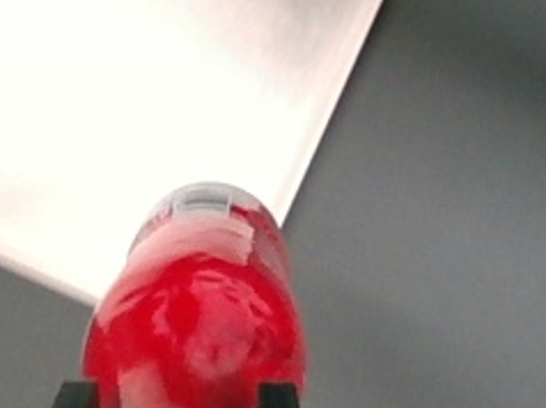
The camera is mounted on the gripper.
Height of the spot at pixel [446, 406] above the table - 0.0 cm.
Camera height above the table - 51.1 cm.
